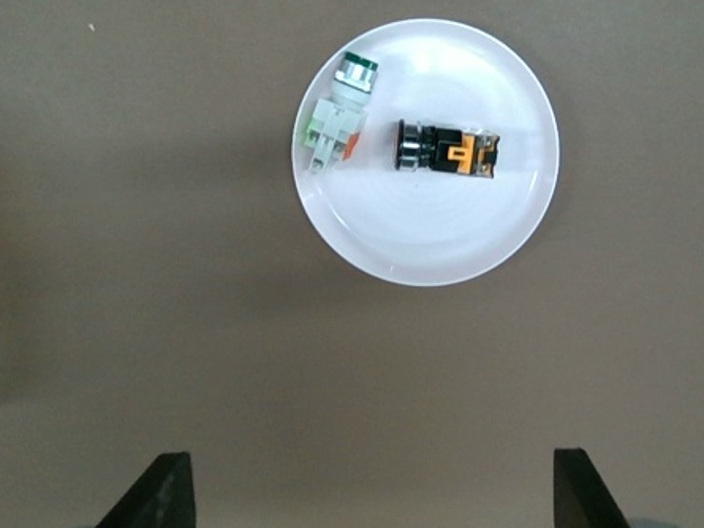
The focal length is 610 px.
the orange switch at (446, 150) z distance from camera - 39.2cm
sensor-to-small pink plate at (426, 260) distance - 45.0cm
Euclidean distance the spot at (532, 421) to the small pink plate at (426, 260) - 15.9cm
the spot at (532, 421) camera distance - 48.0cm
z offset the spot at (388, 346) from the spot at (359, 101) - 7.9cm
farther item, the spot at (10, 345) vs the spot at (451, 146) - the spot at (10, 345)
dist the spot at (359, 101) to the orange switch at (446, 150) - 6.6cm
